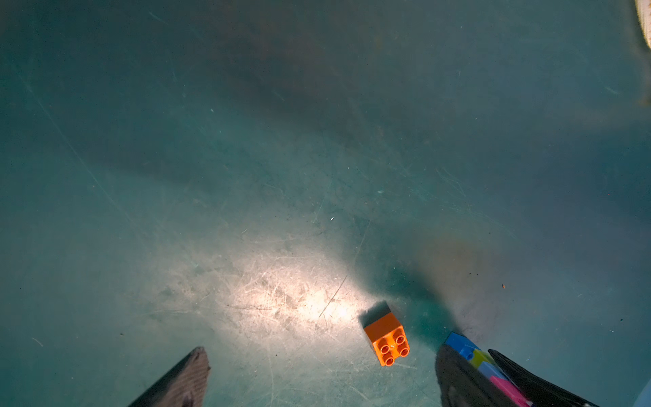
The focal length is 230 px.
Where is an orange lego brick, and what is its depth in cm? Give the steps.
Pixel: (385, 332)
Edge pixels: (378, 319), (397, 357)
Apparent size = sqrt((397 - 378)**2 + (357 - 319)**2) = 42 px
Actual size ~ 3.9 cm
Depth = focal length * actual size / apparent size = 230 * 3.9 / 42 = 21.4 cm
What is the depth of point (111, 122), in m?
0.131
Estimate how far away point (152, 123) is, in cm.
13.5
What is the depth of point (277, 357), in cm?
20.6
